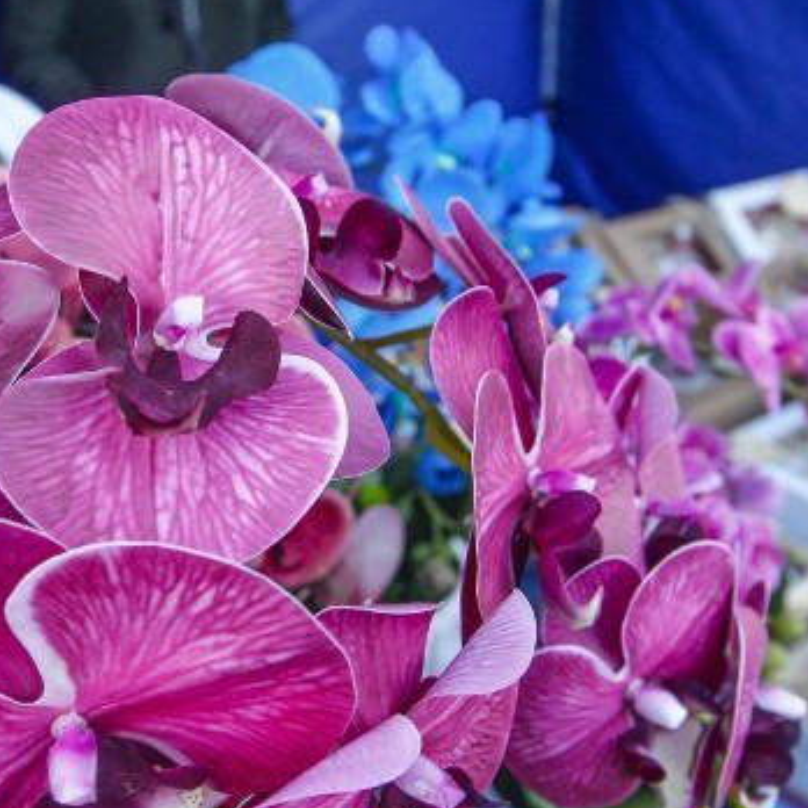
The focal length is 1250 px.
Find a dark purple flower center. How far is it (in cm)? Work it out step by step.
Pixel: (166, 374)
Edge pixels: (98, 354), (279, 372)
Span in pixels = √((279 − 98)² + (372 − 354)²) = 182 px
True span ≈ 3.5 cm
Depth = focal length × true span / span in pixels = 1250 × 3.5 / 182 = 24.0 cm
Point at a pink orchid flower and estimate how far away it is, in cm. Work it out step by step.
Pixel: (172, 344)
Edge pixels: (126, 98), (214, 553)
Span in pixels = √((214 − 126)² + (553 − 98)²) = 463 px
True span ≈ 9.2 cm
Depth = focal length × true span / span in pixels = 1250 × 9.2 / 463 = 24.8 cm
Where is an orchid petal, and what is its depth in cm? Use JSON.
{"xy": [168, 472], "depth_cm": 23.7}
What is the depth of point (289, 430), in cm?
24.8
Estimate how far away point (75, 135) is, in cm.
25.0
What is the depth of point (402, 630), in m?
0.255
